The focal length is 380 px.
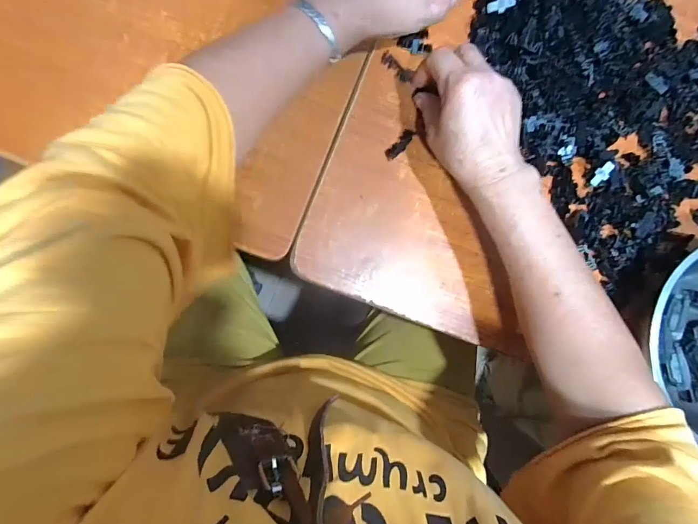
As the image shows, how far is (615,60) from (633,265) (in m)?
0.216

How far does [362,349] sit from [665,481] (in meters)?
0.330

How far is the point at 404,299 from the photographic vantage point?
1.240 feet

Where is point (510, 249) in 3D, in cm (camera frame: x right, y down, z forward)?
(13.0, -1.0, 31.2)

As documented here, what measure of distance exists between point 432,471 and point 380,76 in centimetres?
35.3

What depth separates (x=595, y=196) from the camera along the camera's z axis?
40.1 cm

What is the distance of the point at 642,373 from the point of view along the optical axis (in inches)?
11.27

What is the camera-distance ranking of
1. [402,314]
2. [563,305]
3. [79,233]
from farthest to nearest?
[402,314]
[563,305]
[79,233]

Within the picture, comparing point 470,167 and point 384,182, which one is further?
point 384,182

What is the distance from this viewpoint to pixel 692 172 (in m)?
0.422

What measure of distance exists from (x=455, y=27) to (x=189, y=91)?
0.294 metres

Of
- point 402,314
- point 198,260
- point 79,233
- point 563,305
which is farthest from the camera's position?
point 402,314

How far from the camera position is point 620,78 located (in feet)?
1.339

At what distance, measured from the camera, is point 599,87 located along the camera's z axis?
0.399 metres

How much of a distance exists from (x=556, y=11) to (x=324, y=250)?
336 millimetres

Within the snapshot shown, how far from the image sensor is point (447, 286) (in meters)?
0.385

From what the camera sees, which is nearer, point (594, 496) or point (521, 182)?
point (594, 496)

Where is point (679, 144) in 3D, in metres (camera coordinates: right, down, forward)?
(0.363, -0.129, 0.423)

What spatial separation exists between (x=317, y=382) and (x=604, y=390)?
254mm

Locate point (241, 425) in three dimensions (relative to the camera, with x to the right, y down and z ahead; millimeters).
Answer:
(-74, 114, 267)

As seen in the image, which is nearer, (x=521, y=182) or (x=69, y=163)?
(x=69, y=163)

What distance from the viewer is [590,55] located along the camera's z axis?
398 millimetres

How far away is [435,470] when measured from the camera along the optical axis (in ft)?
0.911
